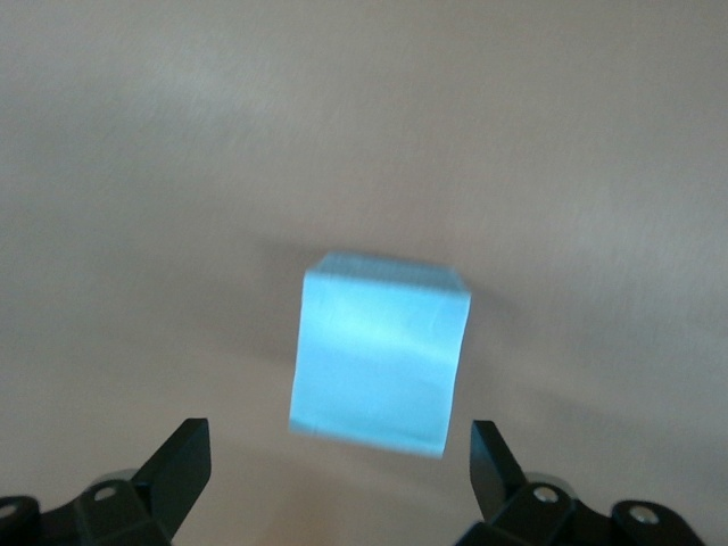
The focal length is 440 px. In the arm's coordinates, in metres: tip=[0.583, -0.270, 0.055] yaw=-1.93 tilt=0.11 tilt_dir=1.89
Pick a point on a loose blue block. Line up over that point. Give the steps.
Loose blue block: at (379, 353)
Going straight down, the gripper lands at: (340, 443)
Gap right in the image: about 0.015 m
Gap up in the image: about 0.036 m
Image right, in the arm's axes = (cos(yaw), sin(yaw)) = (cos(-1.93), sin(-1.93)) = (-0.352, -0.936)
Image up, in the arm's axes = (-sin(yaw), cos(yaw)) = (0.936, -0.352)
Move = gap right * image right + gap up * image up = 0.015 * (-0.352, -0.936) + 0.036 * (0.936, -0.352) = (0.028, -0.027) m
Target = tip + move = (0.583, -0.270) + (0.028, -0.027) = (0.611, -0.297) m
Length of the move = sqrt(0.028^2 + (-0.027)^2) = 0.039 m
Already lined up (within 0.02 m)? 0.039 >= 0.02, so no
